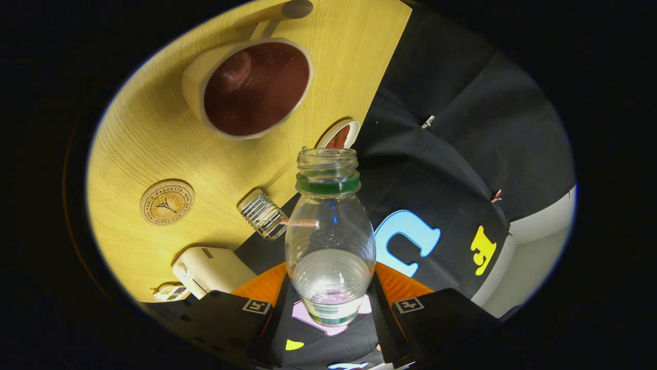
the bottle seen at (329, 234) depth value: 9 cm.
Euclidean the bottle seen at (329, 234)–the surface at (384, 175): 68 cm.
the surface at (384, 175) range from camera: 72 cm.
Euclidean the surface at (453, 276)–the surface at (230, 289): 95 cm.
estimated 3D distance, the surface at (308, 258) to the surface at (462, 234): 94 cm.
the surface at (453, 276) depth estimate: 59 cm.
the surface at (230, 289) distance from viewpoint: 22 cm.
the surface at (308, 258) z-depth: 9 cm.
